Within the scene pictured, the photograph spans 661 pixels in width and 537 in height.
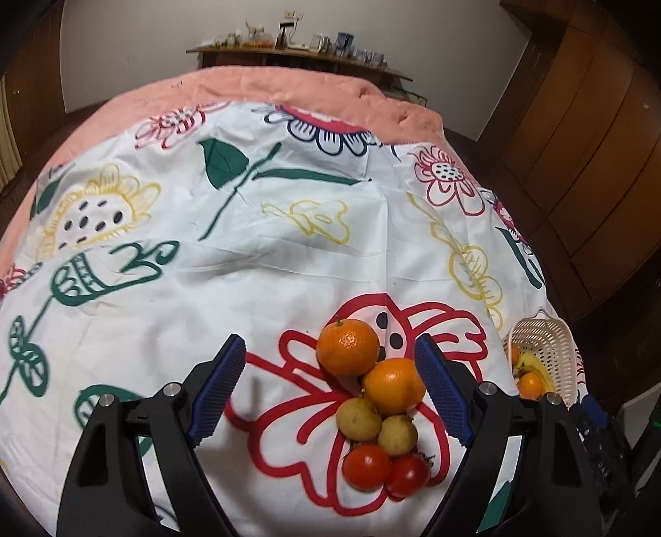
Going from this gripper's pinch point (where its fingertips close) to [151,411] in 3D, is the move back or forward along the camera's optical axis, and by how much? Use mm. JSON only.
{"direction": "back", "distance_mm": 74}

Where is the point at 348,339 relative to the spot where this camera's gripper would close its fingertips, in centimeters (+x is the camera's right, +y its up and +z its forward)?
(1.2, -0.5, 1.5)

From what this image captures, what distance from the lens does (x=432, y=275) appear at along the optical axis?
0.212 meters

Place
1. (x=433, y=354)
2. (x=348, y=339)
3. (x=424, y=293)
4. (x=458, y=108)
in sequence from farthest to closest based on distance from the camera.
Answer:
(x=458, y=108) → (x=424, y=293) → (x=348, y=339) → (x=433, y=354)

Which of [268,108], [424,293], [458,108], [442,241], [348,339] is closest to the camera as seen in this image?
[348,339]

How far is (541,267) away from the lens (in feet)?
4.607

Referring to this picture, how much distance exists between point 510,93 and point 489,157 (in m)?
0.975

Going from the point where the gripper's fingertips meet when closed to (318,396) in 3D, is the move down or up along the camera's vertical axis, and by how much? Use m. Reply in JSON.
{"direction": "down", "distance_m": 0.043}

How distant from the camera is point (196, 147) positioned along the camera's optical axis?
31.8 cm

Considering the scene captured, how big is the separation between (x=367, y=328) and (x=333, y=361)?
30 mm

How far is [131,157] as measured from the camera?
31.7 centimetres

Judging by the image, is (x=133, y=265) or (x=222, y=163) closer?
(x=133, y=265)

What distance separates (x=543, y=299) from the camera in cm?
34.6

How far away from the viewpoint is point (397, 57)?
1.877 m

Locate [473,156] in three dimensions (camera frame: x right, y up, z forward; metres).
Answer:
(1.933, 1.524, 2.734)

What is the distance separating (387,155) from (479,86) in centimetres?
310.5

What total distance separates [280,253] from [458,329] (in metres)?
0.154

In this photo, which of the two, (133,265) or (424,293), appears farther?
(424,293)

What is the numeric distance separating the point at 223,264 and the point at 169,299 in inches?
1.87

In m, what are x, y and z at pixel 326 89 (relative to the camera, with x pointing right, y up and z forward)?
(-0.006, 0.542, 0.619)

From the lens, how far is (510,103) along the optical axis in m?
1.973

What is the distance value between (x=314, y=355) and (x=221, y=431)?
76 millimetres

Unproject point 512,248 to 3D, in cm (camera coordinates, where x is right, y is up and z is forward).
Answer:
(35.5, 4.4, 39.5)

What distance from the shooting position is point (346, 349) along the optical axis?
144 mm

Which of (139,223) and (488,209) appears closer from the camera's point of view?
(139,223)

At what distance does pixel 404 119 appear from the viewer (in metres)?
0.794

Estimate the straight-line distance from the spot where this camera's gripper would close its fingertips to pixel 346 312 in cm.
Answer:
5.2
